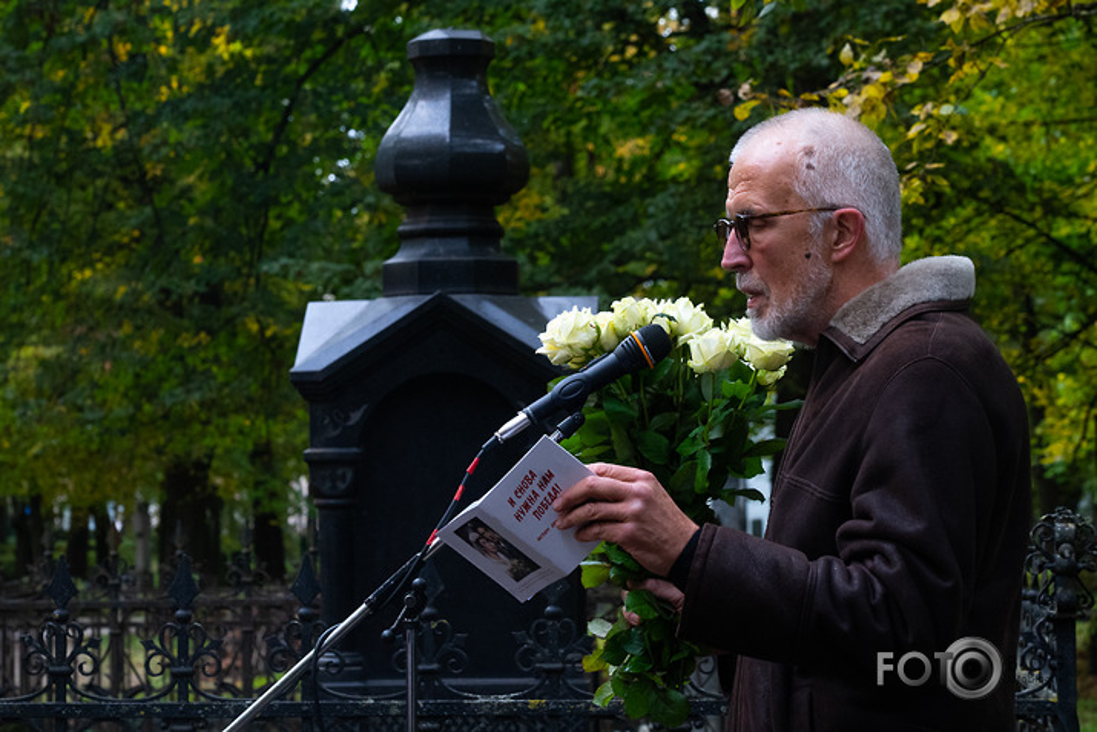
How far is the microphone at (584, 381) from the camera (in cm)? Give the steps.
Edges: (499, 442), (667, 331)
Actual size parallel to the image plane: about 41.0 cm
Size in pixels = sqrt((667 - 499)^2 + (442 - 331)^2) = 201 px
Focal length: about 1430 px
Distance from the camera = focal length * actual size / size in pixels = 1430 * 41.0 / 201 = 291.7 cm
